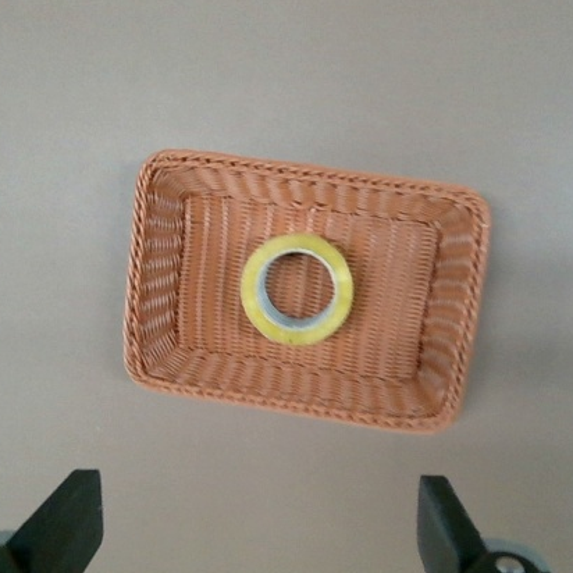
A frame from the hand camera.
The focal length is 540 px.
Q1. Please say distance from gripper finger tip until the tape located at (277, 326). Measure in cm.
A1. 38.4 centimetres.

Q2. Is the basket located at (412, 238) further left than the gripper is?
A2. No.

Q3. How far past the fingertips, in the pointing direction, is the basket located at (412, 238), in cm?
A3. 41.4 centimetres.

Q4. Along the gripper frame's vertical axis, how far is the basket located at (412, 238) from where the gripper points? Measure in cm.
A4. 9.2 centimetres up.

